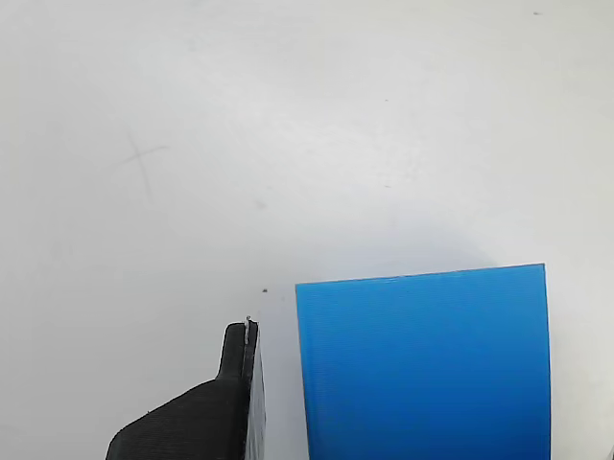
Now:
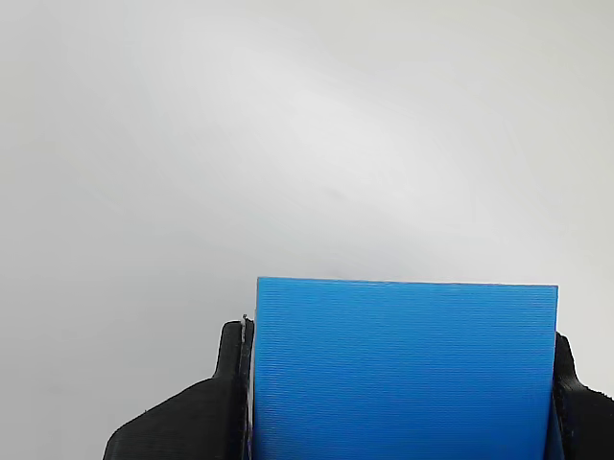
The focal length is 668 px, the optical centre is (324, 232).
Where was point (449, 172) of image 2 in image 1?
[407, 173]
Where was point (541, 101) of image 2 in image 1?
[504, 83]
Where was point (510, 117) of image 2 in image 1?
[470, 105]
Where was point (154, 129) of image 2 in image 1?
[99, 160]
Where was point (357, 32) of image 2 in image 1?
[296, 31]
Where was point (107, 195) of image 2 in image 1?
[61, 231]
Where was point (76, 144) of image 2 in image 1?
[26, 182]
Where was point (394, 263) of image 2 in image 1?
[356, 276]
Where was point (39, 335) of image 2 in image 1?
[14, 377]
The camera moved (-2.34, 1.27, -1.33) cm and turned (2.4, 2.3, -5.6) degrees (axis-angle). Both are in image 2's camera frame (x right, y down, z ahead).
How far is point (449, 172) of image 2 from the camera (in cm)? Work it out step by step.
Match in image 1: (407, 173)
Lens distortion: small
Corrected for the turn = (407, 173) rotated by (-2.4, -2.3, 5.6) degrees = (384, 208)
Parallax in x = 384 - 449 = -65 px
Pixels from centre = 384 - 324 = 60 px
Depth = (focal length * move right - pixels from centre * move ahead) / parallax = (668 * (-2.34) - 60 * (-1.33)) / (-65) = (-1563.12 - (-79.8)) / (-65) = -1483.32 / (-65) = 22.8 cm
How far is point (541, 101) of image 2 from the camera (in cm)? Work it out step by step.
Match in image 1: (504, 83)
Lens distortion: too large to triangulate
Estimated depth ~ 22.3 cm
